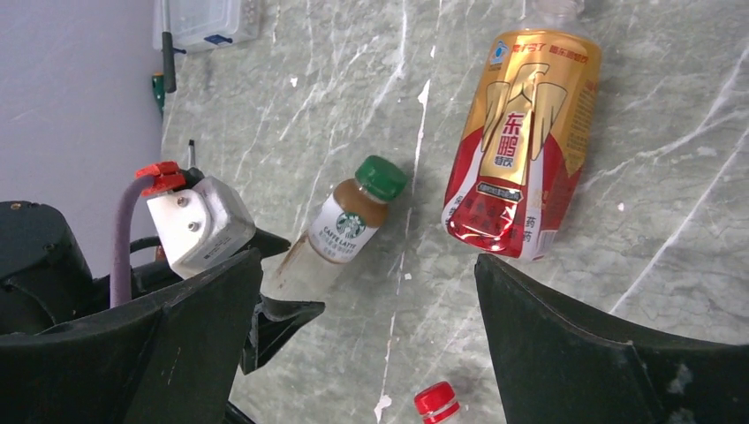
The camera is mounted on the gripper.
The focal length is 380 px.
L/R offset from the gripper to the green cap - Right 0.2 inches
tool tip to the bottle near (524, 141) - 5.3 inches
remaining stroke from fingertips to the green cap - 5.5 inches
